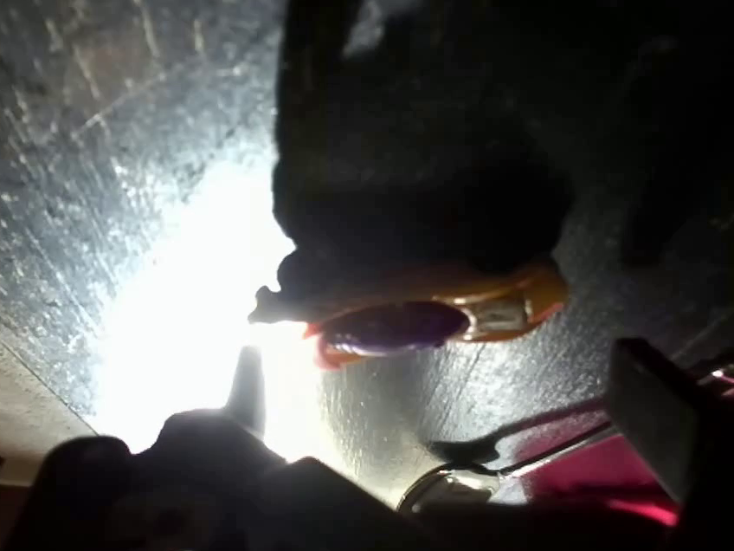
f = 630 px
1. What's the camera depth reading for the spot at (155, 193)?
13.4 cm.
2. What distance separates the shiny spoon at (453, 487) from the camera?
31.2 cm.
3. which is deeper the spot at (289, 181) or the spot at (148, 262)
The spot at (148, 262).
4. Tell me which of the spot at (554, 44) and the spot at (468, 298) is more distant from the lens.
The spot at (468, 298).
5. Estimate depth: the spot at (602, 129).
11.6 cm.
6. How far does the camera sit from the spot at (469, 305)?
13.9 cm.
